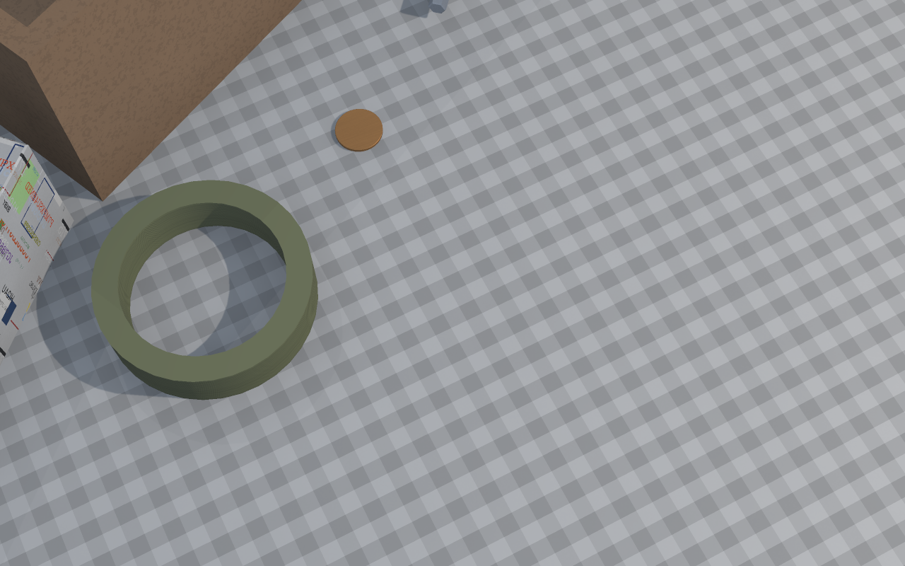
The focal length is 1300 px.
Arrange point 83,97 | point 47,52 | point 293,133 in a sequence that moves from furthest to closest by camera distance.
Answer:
point 293,133, point 83,97, point 47,52

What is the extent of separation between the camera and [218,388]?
0.576 meters

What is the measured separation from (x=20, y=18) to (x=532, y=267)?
0.296m

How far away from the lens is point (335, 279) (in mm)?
611

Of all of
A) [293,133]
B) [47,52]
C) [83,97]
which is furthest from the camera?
[293,133]

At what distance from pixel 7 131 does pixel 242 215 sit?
0.448 feet

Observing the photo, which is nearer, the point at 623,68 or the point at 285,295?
the point at 285,295

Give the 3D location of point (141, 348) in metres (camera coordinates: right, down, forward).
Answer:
(-0.137, 0.029, 0.572)

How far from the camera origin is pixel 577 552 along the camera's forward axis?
0.558 meters

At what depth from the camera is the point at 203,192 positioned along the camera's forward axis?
0.604 meters

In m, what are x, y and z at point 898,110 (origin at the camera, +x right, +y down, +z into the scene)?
(0.222, -0.086, 0.647)

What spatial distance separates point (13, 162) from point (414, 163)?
0.616 ft

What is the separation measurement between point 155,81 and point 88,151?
0.149 feet

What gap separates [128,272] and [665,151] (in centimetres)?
26.4

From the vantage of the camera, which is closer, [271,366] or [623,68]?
[271,366]

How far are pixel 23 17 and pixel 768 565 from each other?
45.4 centimetres

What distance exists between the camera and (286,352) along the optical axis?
0.583m

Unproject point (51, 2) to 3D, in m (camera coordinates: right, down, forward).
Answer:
(-0.208, -0.145, 0.674)

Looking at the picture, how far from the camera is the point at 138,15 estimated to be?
0.564 m

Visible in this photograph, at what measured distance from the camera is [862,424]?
1.904 ft

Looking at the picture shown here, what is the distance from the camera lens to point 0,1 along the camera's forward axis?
674 millimetres

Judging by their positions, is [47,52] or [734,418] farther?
[734,418]

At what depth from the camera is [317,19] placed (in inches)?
26.44
